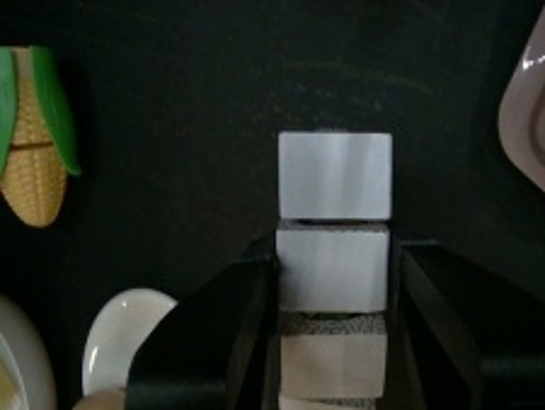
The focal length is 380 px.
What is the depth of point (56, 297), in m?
0.274
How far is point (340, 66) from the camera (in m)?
0.202
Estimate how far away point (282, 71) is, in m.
0.211
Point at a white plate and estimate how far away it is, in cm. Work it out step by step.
Position in the image: (127, 323)
Edge pixels: (85, 393), (148, 290)
Span in the image = √((148 − 85)² + (393 − 290)²) = 121 px
Real span ≈ 7.9 cm
Depth = focal length × real span / span in the image = 380 × 7.9 / 121 = 24.8 cm
